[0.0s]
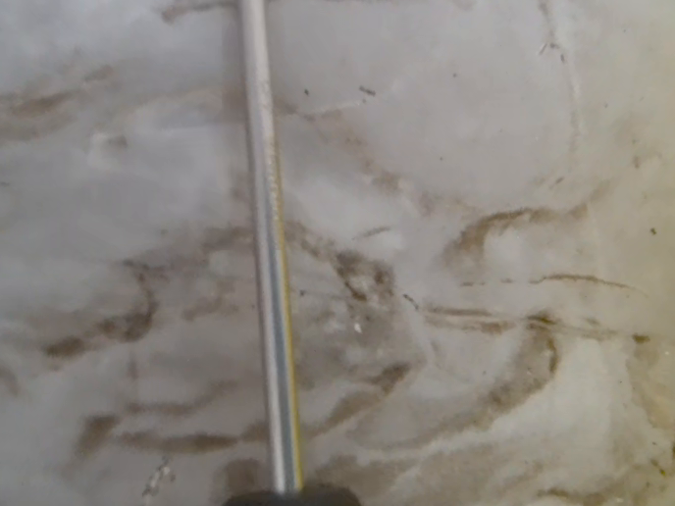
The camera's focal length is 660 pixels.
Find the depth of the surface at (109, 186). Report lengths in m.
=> 0.100 metres
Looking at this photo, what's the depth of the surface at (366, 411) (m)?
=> 0.108 metres
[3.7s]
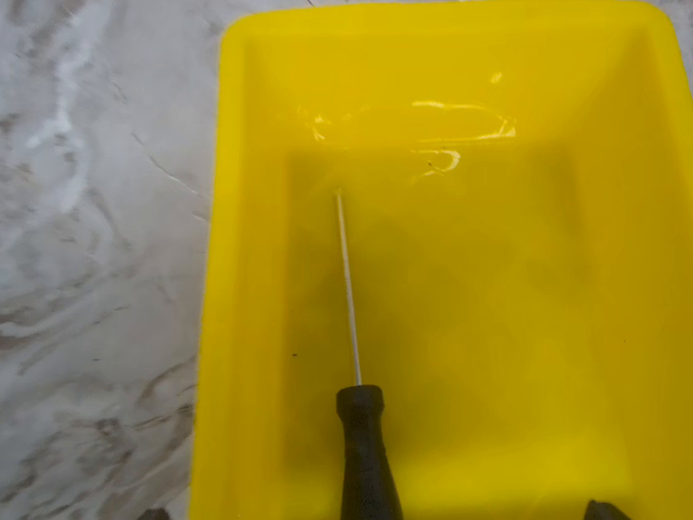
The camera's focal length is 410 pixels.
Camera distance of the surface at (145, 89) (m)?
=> 0.262 metres
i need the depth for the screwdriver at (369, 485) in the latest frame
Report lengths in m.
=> 0.165 metres
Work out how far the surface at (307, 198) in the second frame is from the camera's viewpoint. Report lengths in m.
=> 0.226 metres
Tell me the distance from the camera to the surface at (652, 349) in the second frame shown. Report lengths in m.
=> 0.159 metres
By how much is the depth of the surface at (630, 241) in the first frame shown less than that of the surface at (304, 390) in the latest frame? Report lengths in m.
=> 0.066 metres
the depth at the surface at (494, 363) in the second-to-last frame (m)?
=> 0.117 metres
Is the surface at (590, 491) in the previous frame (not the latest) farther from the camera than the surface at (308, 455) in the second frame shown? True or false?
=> false
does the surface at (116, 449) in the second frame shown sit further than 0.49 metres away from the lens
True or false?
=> false
